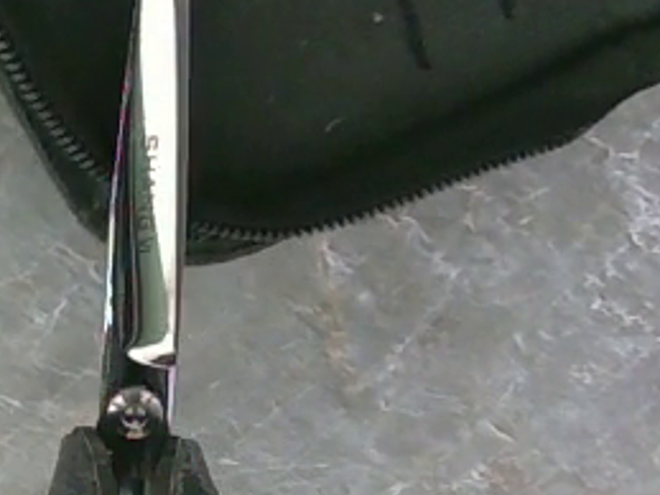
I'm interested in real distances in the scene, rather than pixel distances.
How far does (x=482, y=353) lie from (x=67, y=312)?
0.09 metres

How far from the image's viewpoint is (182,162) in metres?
0.13

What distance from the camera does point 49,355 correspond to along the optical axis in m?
0.17

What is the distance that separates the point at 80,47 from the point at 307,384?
0.283ft

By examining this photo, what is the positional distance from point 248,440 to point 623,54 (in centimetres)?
9.7

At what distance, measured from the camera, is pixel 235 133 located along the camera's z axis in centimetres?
15.4

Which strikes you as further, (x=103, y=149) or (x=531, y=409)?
(x=531, y=409)

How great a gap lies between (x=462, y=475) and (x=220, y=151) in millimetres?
110

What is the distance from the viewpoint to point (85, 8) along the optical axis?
131mm

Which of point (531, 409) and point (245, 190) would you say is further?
point (531, 409)

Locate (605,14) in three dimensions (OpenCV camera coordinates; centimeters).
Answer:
(4.1, -3.5, 16.3)

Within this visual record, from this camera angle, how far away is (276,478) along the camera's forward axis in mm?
208

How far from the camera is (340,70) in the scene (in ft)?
0.51

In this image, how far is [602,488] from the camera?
9.85 inches

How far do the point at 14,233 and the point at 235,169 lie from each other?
1.43 inches

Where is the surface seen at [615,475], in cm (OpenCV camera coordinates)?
(6.7, 5.5, 24.9)

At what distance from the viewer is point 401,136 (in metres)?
0.16

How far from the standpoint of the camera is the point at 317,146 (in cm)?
15.9

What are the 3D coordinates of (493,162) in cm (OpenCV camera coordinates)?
(2.4, -1.3, 15.9)

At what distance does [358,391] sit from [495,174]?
2.00 inches
